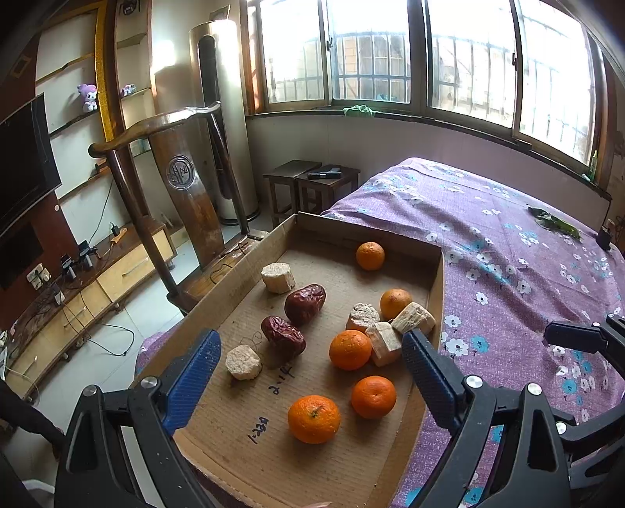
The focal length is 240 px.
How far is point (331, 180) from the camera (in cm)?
135.3
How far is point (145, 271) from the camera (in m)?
1.34
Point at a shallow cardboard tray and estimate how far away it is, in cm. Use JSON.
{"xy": [359, 468], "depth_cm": 12.5}
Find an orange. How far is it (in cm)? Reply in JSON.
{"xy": [313, 417], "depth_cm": 13.4}
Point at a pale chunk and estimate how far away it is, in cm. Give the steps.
Position in the image: (276, 276)
Edge pixels: (272, 263), (283, 292)
Span in the image = sqrt((283 - 272)**2 + (292 - 263)**2) = 31 px
Physical span ~ 3.5 cm
Depth = focal length * physical span / span in the image = 240 * 3.5 / 31 = 27.1 cm
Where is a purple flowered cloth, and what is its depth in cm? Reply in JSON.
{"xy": [515, 276], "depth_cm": 26.4}
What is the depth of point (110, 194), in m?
1.28
